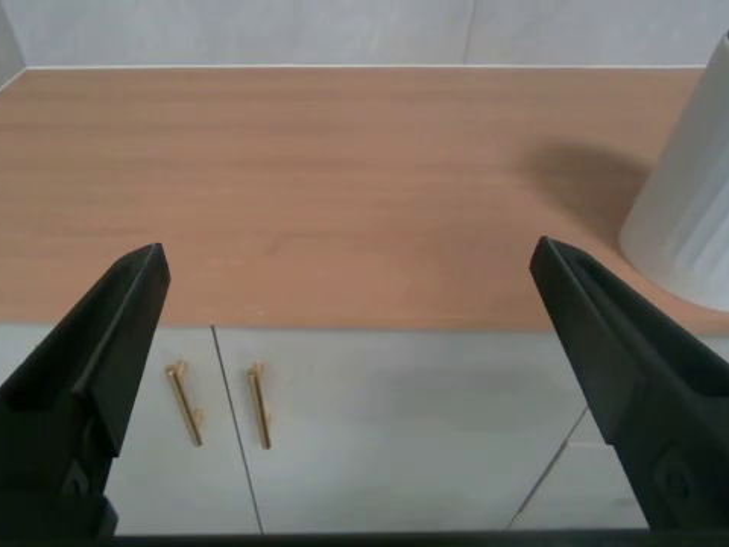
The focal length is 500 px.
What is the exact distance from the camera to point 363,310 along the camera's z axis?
0.442 meters

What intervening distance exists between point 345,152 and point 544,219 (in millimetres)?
260

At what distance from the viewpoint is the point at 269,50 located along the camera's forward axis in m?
0.864

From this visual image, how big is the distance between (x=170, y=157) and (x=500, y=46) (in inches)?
23.79

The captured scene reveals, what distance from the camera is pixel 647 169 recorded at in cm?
65.9

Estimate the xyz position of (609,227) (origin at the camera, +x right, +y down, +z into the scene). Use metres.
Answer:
(0.261, -0.050, 0.555)

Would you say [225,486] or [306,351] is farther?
[225,486]

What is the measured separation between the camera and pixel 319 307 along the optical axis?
0.441 metres

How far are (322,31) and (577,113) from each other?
17.19 inches

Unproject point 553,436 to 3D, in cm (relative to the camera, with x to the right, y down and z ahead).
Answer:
(23.3, 20.3, 63.3)

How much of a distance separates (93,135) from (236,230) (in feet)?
1.055

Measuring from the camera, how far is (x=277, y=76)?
84.6cm

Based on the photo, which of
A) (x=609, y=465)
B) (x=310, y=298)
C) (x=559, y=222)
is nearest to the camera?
(x=310, y=298)

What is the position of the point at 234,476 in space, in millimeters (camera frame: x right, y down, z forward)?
(-192, 300, 708)

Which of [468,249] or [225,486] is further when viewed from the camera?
[225,486]

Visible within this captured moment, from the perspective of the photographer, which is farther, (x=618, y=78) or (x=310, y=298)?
(x=618, y=78)

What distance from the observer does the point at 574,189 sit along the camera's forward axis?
24.23 inches

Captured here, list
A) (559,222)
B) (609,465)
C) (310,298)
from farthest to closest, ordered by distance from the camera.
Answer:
(609,465) > (559,222) > (310,298)

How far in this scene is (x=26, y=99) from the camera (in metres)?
0.742

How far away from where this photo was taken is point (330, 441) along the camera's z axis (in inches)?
24.60

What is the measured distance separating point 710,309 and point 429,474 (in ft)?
1.351

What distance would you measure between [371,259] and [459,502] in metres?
0.501

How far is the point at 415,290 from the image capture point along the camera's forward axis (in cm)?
46.4
